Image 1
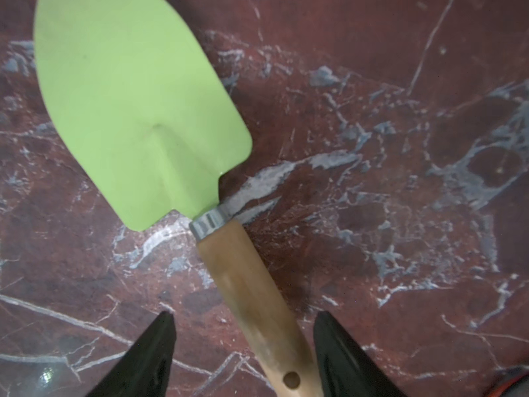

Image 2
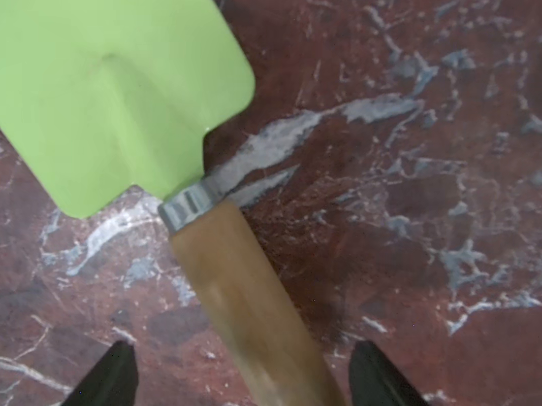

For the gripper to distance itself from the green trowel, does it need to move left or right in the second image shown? right
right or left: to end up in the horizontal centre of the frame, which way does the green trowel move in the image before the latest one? right
